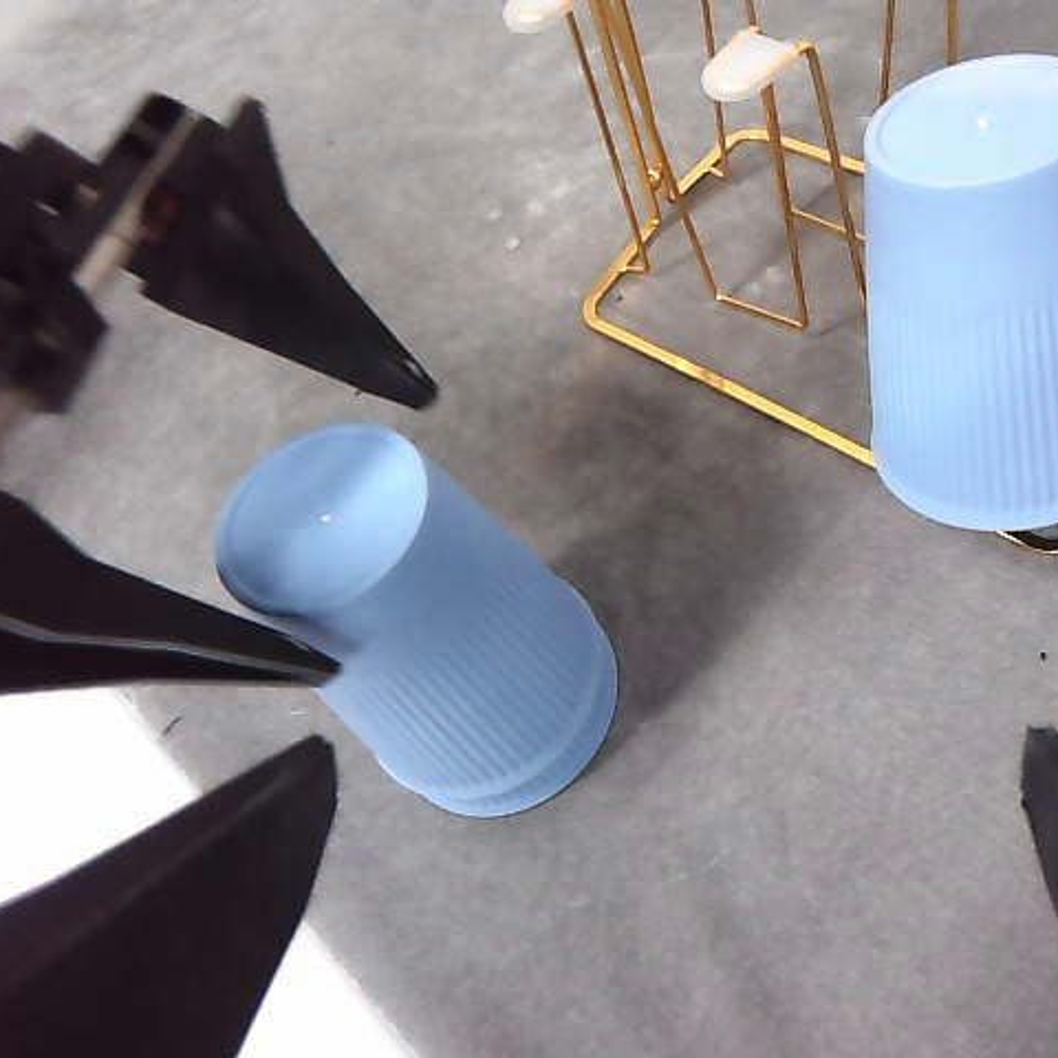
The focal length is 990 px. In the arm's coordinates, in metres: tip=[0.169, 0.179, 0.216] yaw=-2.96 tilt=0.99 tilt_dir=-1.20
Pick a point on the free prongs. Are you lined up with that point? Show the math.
Free prongs: pixel (748, 62)
Spot straight below the gripper: (864, 1010)
Gap right in the picture: about 0.007 m, after correcting for the viewing angle (in raw pixels, the point is left of the landing spot)
Gap up in the picture: about 0.206 m
Picture right, in the arm's axes = (cos(yaw), sin(yaw)) = (cos(-2.96), sin(-2.96)) = (-0.984, -0.181)
Picture up, in the arm's axes = (-sin(yaw), cos(yaw)) = (0.181, -0.984)
Move = gap right * picture right + gap up * picture up = 0.007 * (-0.984, -0.181) + 0.206 * (0.181, -0.984) = (0.030, -0.204) m
Goal = tip + move = (0.169, 0.179) + (0.030, -0.204) = (0.199, -0.025) m
Length of the move = sqrt(0.030^2 + (-0.204)^2) = 0.206 m
Lined up (within 0.02 m)? 0.206 >= 0.02, so no
